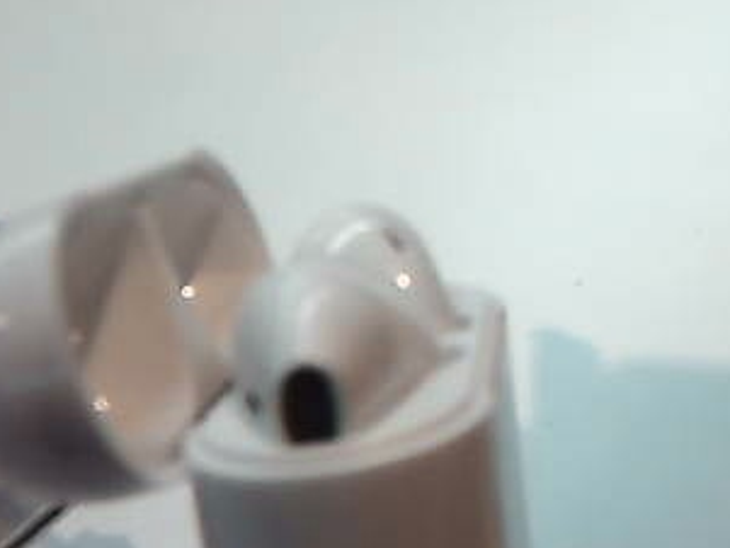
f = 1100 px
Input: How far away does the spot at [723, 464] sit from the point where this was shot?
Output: roughly 0.298 m
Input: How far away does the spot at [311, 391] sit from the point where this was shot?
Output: roughly 0.071 m
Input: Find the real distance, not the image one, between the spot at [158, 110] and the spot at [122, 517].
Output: roughly 0.194 m
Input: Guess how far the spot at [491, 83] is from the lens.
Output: roughly 0.454 m
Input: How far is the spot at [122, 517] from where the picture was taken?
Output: roughly 0.304 m
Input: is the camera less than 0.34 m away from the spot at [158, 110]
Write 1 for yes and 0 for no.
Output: 0
